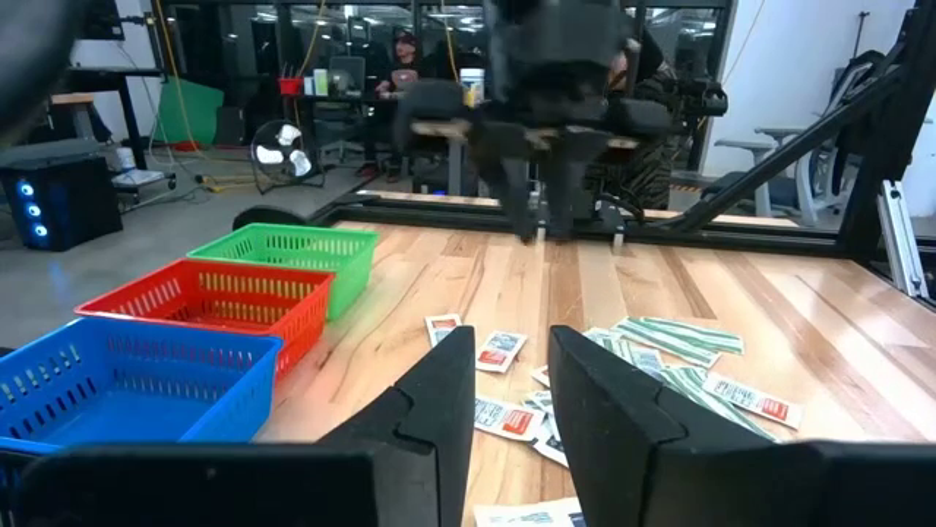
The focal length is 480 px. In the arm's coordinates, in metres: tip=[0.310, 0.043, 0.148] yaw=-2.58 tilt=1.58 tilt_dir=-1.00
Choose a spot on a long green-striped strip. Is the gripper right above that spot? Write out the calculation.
Long green-striped strip: at (645, 335)
Spot straight below the gripper: below the picture
Gap right in the picture: about 0.145 m
Gap up in the picture: about 0.293 m
Picture right, in the arm's axes = (cos(yaw), sin(yaw)) = (cos(-2.58), sin(-2.58)) = (-0.846, -0.533)
Picture up, in the arm's axes = (-sin(yaw), cos(yaw)) = (0.533, -0.846)
Move = gap right * picture right + gap up * picture up = 0.145 * (-0.846, -0.533) + 0.293 * (0.533, -0.846) = (0.033, -0.325) m
Target = tip + move = (0.310, 0.043) + (0.033, -0.325) = (0.343, -0.282) m
Distance to move = sqrt(0.033^2 + (-0.325)^2) = 0.327 m
Lined up (within 0.02 m)? 0.327 >= 0.02, so no
